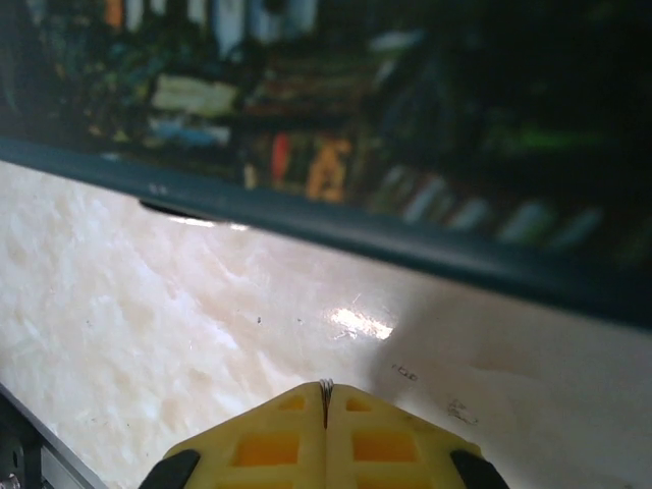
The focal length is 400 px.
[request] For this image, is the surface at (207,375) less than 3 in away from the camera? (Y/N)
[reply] N.
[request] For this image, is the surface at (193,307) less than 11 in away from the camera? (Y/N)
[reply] Y.
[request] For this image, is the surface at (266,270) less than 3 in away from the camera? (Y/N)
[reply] N.
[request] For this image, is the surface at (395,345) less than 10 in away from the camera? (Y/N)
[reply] Y.
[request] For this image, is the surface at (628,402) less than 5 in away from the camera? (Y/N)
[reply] Y.
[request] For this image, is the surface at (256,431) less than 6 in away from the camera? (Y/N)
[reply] Y.
